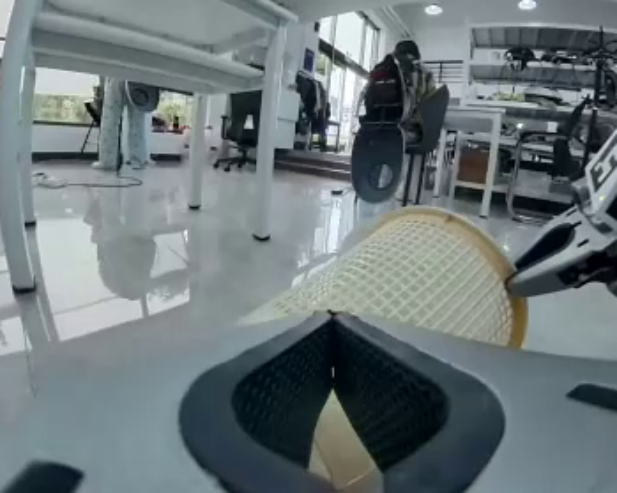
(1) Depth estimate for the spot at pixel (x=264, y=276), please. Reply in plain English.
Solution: Looks like 0.71 metres.
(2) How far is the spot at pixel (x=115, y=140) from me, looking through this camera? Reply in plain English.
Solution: The depth is 2.01 metres.
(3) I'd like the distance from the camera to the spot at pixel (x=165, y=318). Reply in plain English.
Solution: I'd say 0.49 metres.
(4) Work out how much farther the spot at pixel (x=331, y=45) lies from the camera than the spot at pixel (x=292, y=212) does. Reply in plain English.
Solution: 3.40 metres farther.
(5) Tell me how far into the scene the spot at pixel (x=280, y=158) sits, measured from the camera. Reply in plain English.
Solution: Approximately 4.10 metres.
